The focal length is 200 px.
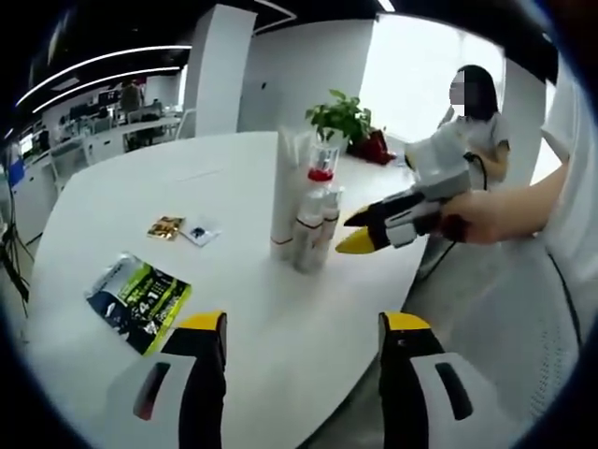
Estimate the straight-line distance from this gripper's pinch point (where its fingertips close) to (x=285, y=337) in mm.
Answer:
105

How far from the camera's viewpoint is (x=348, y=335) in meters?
0.21

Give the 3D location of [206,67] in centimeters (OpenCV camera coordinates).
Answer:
(-130.3, -211.8, 180.6)

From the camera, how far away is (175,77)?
10.120 feet

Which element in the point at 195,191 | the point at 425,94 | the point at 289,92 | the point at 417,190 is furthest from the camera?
the point at 289,92

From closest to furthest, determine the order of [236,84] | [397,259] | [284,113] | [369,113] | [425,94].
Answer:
[397,259], [369,113], [425,94], [236,84], [284,113]

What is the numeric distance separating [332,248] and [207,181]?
37.0cm

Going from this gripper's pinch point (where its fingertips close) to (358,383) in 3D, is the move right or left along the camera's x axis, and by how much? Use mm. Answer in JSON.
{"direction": "right", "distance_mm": 62}

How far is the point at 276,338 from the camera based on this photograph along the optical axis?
0.19m

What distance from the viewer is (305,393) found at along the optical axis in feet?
0.47

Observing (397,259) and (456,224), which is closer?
(456,224)

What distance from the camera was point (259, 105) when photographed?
296.5 centimetres

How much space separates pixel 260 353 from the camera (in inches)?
6.84

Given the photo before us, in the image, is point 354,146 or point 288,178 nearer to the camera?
point 288,178

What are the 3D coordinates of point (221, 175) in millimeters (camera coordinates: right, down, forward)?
(-237, -143, 531)

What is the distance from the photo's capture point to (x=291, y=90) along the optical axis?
8.398 ft

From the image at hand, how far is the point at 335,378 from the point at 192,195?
45.3 centimetres

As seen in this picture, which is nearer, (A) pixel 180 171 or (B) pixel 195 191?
(B) pixel 195 191

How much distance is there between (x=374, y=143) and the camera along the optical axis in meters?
0.98

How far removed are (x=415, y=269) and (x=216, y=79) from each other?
10.046 feet

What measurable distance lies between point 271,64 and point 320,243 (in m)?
3.58

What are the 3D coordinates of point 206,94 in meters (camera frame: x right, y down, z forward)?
(-1.345, -1.803, 2.057)

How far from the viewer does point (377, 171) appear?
34.25 inches

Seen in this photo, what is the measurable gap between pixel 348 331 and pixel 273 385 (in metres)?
0.11

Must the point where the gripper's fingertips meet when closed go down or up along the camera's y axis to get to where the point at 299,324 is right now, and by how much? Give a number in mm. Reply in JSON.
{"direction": "down", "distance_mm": 67}

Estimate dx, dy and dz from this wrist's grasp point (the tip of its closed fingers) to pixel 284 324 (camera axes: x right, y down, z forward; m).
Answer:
(-0.019, 0.065, 0.085)
